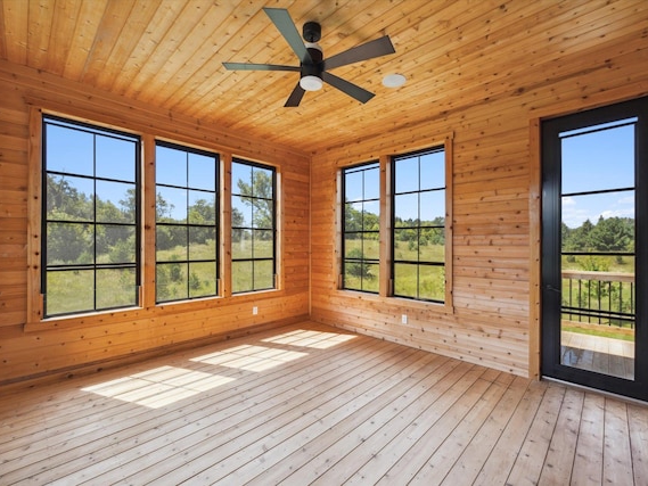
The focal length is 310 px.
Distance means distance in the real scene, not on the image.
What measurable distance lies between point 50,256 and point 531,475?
426cm

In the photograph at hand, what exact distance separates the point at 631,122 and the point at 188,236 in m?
4.62

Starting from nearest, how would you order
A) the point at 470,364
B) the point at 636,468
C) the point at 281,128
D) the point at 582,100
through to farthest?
the point at 636,468
the point at 582,100
the point at 470,364
the point at 281,128

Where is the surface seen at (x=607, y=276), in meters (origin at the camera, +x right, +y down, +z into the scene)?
(2.46, 0.29, 2.60)

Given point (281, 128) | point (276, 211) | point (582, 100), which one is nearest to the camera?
point (582, 100)

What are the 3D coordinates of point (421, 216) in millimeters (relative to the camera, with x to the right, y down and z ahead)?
(1266, -335, 3975)

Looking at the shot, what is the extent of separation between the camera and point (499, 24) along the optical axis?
2.15 metres

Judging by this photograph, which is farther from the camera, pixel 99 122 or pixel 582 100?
pixel 99 122

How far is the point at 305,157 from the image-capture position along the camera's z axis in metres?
5.24

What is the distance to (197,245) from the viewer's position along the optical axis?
4132 mm

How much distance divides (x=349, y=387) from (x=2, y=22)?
12.8ft

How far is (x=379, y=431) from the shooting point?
7.21ft

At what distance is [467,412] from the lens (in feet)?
7.92

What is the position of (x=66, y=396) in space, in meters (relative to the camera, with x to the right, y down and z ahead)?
(-2.18, 1.31, 2.79)

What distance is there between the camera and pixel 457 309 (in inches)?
138

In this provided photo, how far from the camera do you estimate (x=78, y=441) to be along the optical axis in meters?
2.17

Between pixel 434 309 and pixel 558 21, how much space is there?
2.83m

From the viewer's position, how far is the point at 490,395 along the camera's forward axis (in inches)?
105

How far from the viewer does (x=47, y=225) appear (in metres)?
3.18

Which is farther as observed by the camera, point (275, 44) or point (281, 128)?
point (281, 128)

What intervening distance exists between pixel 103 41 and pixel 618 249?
451 cm

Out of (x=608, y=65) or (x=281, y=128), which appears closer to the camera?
(x=608, y=65)

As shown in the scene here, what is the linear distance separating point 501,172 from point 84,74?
13.6ft
